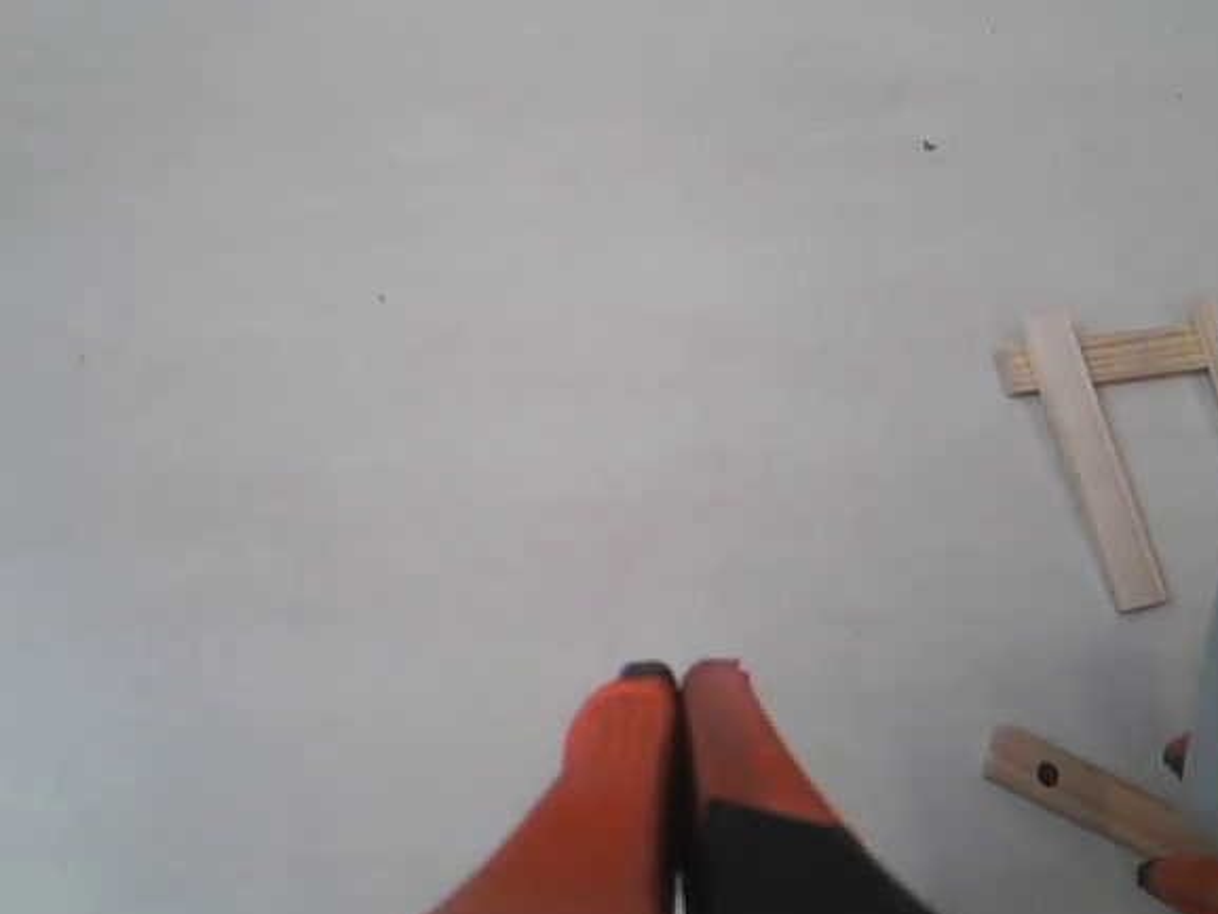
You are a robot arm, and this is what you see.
length the wooden stick at (x=1081, y=431) please
Measure in centimeters. Round it.
=> about 11 cm
Depth to the wooden stick at (x=1081, y=431), please. Measure in centimeters. Round it.
=> about 38 cm
Width of the wooden stick at (x=1081, y=431) greater than 0.9 cm?
=> yes
